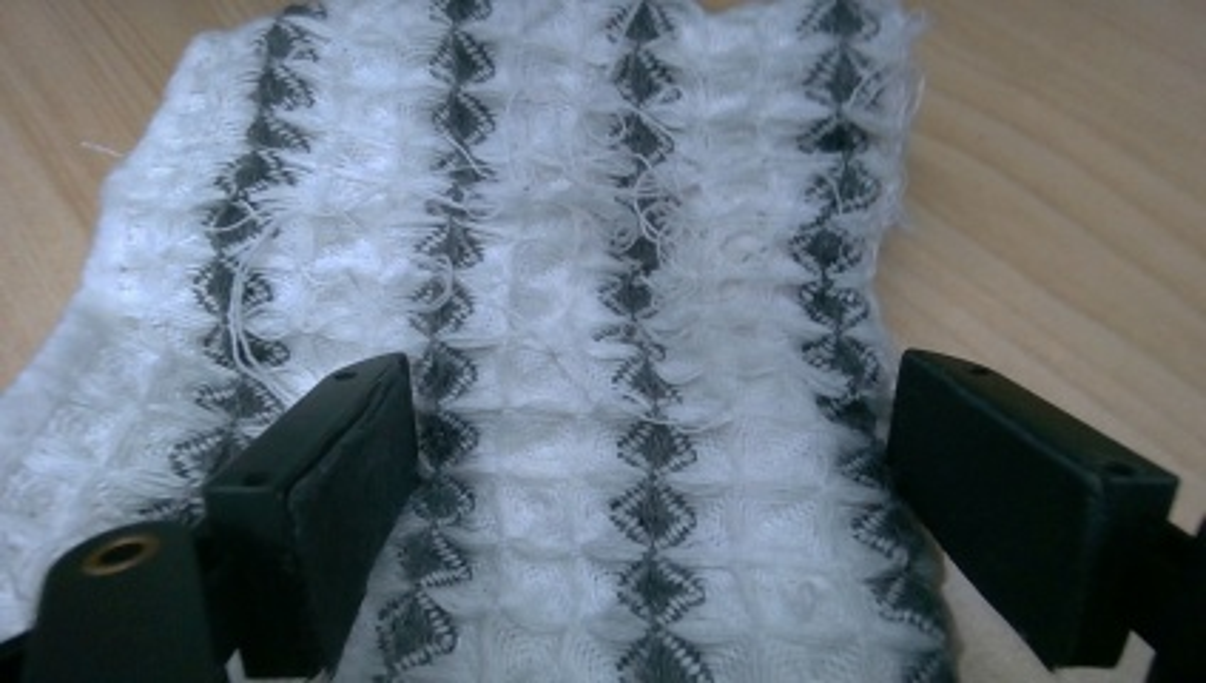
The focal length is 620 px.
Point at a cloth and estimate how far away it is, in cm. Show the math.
Pixel: (570, 214)
Edge pixels: (49, 341), (886, 341)
Apparent size = 886 - 49 = 837 px
Physical size: about 13.3 cm
Depth = focal length * physical size / apparent size = 620 * 13.3 / 837 = 9.9 cm
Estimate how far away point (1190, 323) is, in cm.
12.5
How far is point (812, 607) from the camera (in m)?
0.083
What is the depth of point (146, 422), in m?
0.094
